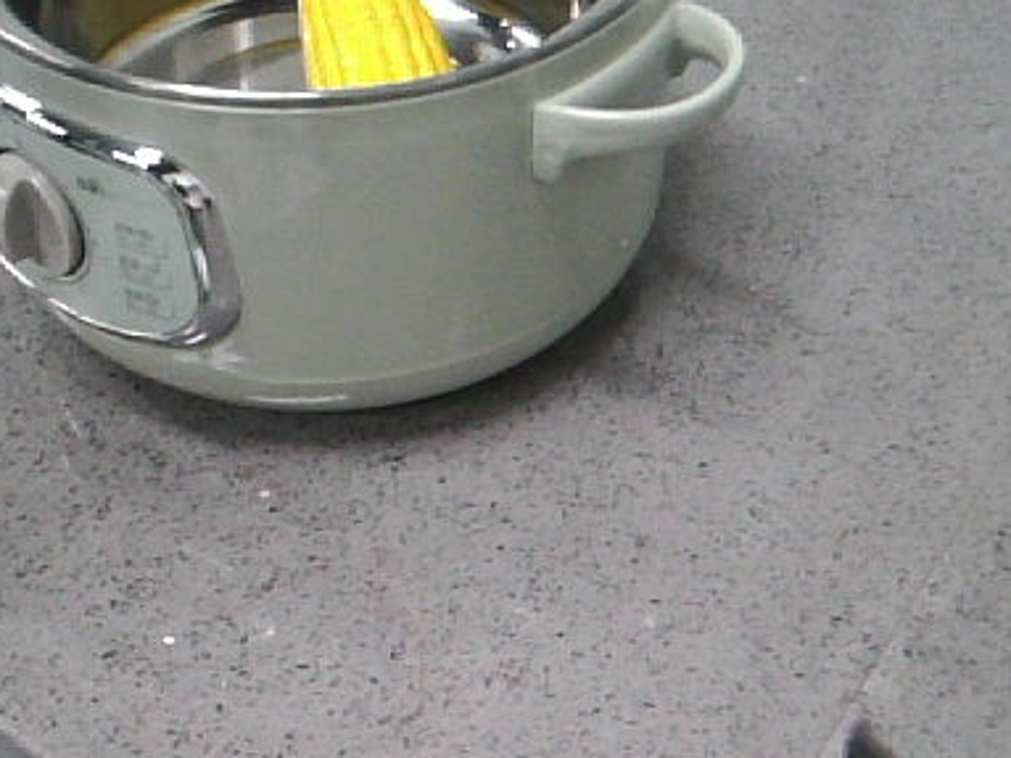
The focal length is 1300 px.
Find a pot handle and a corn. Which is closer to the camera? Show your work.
Pot handle: at (571, 130), depth ≈ 35.9 cm
Corn: at (365, 30), depth ≈ 43.7 cm
Compare the depths: 35.9 < 43.7
Closer: pot handle
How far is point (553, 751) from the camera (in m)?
0.37
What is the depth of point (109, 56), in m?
0.49
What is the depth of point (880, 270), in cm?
50.0
